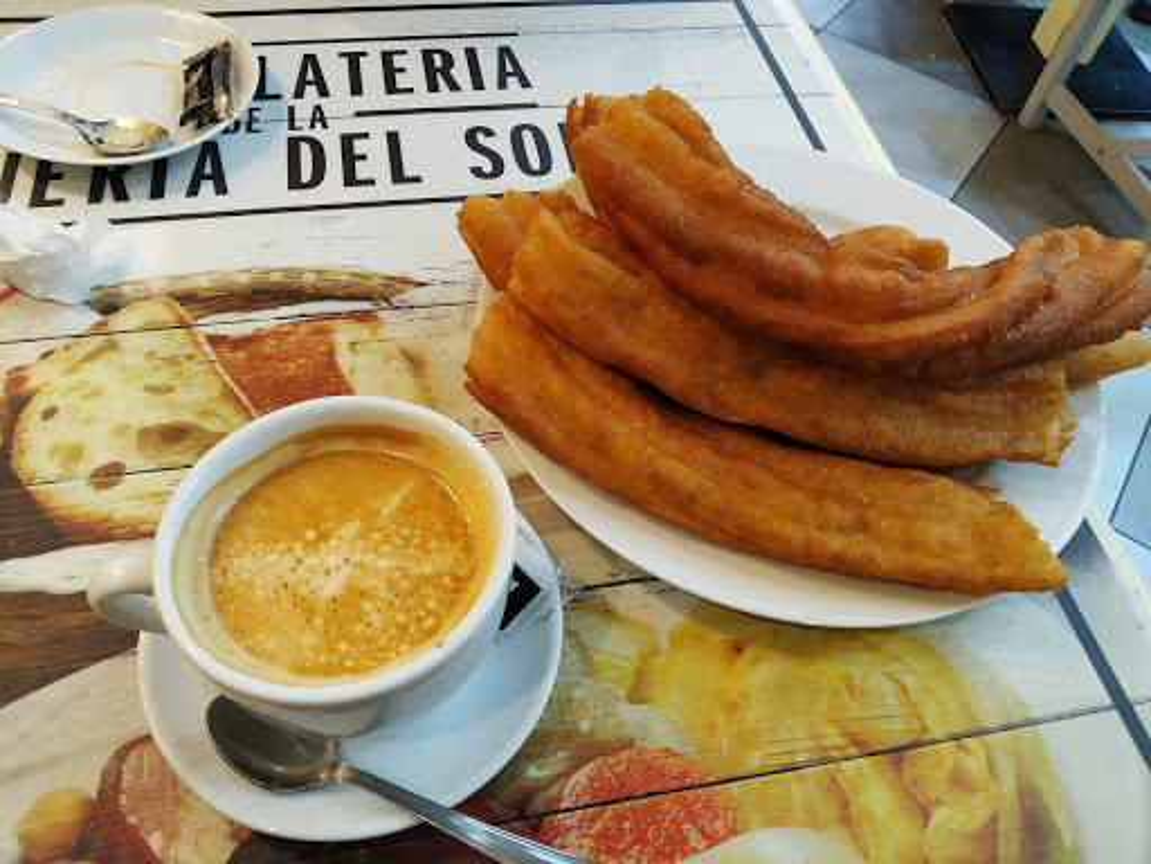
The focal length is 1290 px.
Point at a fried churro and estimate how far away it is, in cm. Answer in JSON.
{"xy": [747, 363], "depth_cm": 43.8}
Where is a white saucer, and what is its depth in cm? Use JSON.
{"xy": [392, 754], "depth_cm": 37.7}
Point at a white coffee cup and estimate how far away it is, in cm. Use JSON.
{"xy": [340, 698], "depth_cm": 33.7}
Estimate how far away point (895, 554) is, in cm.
40.6
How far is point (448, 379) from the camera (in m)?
0.504
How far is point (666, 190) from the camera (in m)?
0.443
